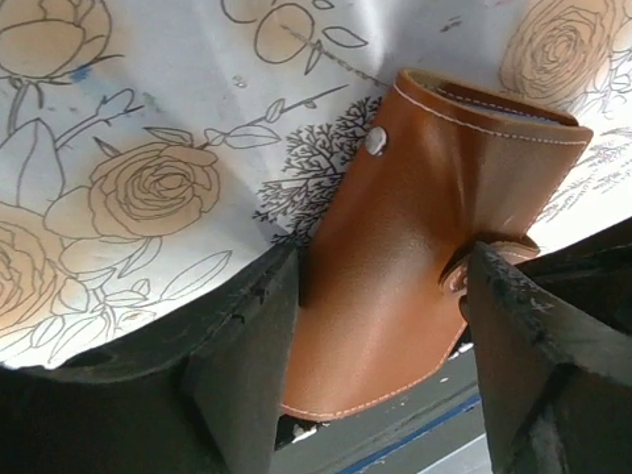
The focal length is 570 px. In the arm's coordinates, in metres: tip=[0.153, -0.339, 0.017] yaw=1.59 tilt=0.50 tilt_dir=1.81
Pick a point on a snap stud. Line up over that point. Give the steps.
Snap stud: pixel (377, 137)
Where the gripper would land: (377, 252)
Error right in the image ≈ 0.003 m
Error up in the image ≈ 0.034 m
Image right, in the arm's axes = (cos(yaw), sin(yaw)) = (cos(1.59), sin(1.59)) = (-0.019, 1.000)
Image up, in the arm's axes = (-sin(yaw), cos(yaw)) = (-1.000, -0.019)
Move = error right × image right + error up × image up = 0.003 × (-0.019, 1.000) + 0.034 × (-1.000, -0.019) = (-0.034, 0.002) m
New position = tip + move = (0.153, -0.339) + (-0.034, 0.002) = (0.119, -0.337) m
Length of the move = √((-0.034)² + 0.002²) = 0.034 m
Lined up to begin with (within 0.02 m)? 0.034 ≥ 0.02, so no
